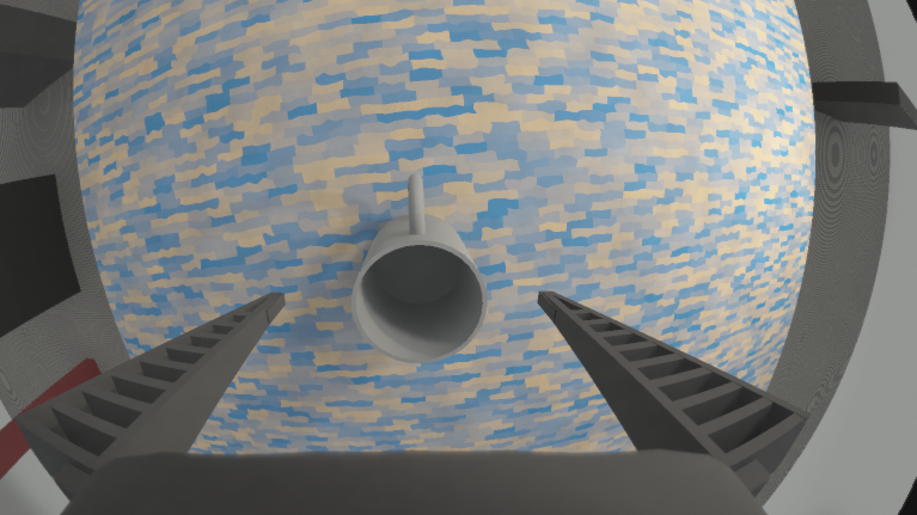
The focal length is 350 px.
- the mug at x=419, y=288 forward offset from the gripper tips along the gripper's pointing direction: 16.8 cm.
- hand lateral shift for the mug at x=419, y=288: 0.7 cm right.
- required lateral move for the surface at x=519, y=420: Right.
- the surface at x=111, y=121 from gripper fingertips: 39.7 cm.
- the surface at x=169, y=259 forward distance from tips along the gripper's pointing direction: 17.3 cm.
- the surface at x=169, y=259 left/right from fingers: 25.9 cm left.
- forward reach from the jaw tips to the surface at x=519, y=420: 17.3 cm.
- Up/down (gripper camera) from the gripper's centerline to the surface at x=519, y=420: Down.
